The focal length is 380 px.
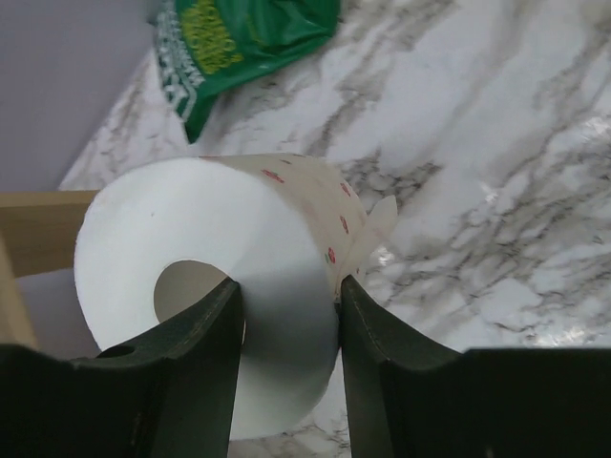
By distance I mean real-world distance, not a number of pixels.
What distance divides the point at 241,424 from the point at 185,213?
84 mm

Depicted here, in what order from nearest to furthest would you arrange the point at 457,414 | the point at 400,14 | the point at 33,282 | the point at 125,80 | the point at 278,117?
the point at 457,414 → the point at 400,14 → the point at 278,117 → the point at 125,80 → the point at 33,282

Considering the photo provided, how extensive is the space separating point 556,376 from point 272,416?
0.417 feet

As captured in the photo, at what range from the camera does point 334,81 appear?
347 millimetres

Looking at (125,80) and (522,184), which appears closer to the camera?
(522,184)

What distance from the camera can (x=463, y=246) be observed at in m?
0.303

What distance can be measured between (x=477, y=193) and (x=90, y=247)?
26.7 cm

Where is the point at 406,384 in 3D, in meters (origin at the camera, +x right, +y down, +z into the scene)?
(0.012, 0.018, 0.044)

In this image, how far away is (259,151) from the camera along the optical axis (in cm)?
40.1

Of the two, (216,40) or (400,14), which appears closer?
(400,14)

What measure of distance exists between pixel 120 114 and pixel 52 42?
0.121m

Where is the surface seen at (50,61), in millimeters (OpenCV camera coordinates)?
(-304, -203, 436)

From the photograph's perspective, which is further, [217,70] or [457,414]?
[217,70]

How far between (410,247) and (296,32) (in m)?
0.214

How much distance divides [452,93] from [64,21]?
41.0cm

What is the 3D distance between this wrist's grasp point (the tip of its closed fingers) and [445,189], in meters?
0.204

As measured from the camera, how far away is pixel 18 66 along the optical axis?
1.386ft

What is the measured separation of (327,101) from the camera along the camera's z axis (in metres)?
0.353

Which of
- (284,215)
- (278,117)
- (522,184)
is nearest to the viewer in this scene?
(284,215)

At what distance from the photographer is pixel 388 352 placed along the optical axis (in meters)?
0.072

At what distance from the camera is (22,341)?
0.279 metres

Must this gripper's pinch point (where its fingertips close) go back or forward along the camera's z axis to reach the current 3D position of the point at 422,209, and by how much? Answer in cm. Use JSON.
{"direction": "forward", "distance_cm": 16.8}

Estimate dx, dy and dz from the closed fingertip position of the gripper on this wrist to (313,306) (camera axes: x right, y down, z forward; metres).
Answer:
(0.008, 0.006, -0.022)

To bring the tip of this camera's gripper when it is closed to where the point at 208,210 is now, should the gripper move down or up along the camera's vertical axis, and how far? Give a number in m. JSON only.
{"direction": "up", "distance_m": 0.027}

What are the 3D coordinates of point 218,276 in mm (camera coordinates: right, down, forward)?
(-39, 19, 163)

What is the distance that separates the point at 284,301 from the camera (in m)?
0.128

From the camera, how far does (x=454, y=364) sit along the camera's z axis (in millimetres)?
37
